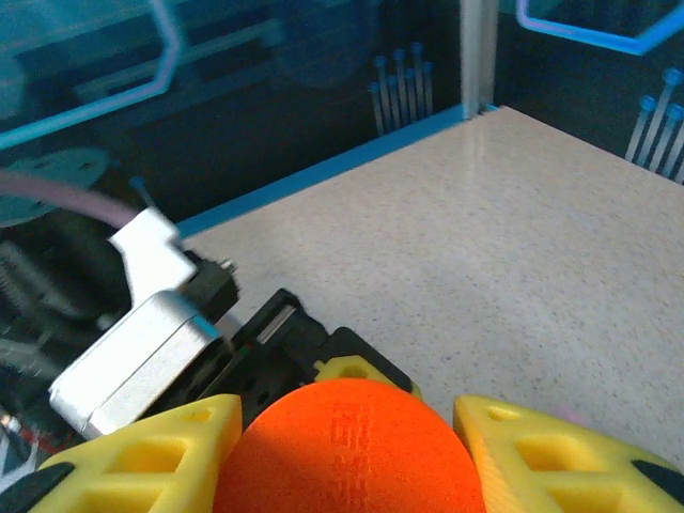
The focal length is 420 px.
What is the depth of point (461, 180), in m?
0.643
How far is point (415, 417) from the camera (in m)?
0.077
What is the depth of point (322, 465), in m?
0.072
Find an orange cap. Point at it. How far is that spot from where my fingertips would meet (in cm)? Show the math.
Where the fingertips would meet: at (349, 416), depth ≈ 9.3 cm
Orange cap: at (350, 446), depth ≈ 7.3 cm
Forward = object depth − fingertip depth = 7.3 − 9.3 = -2.0 cm
Right of the fingertips ≈ 0.0 cm
Down from the fingertips ≈ -0.2 cm
Distance = √(forward² + right² + down²) = √((-2.0)² + 0.0² + (-0.2)²) = 2.0 cm
